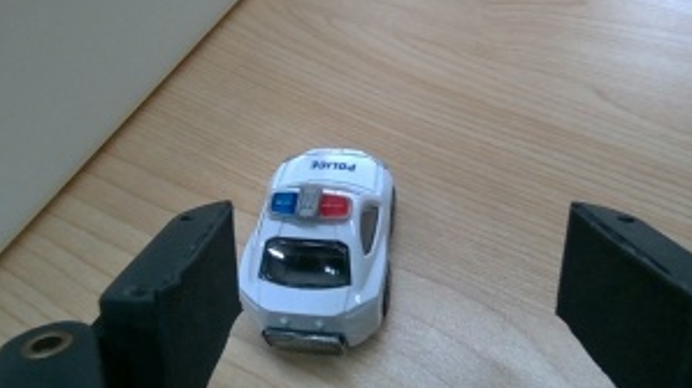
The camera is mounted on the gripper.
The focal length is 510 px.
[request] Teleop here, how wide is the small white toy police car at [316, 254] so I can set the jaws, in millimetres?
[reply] 38 millimetres.
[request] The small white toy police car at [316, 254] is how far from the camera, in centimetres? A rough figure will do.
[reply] 13 centimetres.
